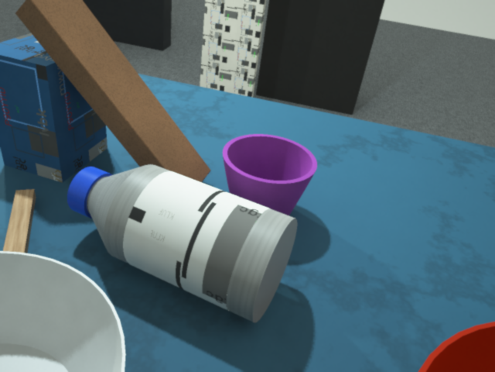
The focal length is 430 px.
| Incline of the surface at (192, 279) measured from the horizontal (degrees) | 90 |
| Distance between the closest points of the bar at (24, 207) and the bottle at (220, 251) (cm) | 3 |
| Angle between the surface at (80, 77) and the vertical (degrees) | 0 |
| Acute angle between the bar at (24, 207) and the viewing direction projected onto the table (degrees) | 22 |
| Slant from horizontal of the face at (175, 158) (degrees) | 46 |
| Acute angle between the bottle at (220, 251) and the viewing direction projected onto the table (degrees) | 70 |
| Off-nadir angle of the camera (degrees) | 56 |
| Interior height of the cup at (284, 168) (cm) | 4 |
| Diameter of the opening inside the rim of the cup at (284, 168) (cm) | 6 |
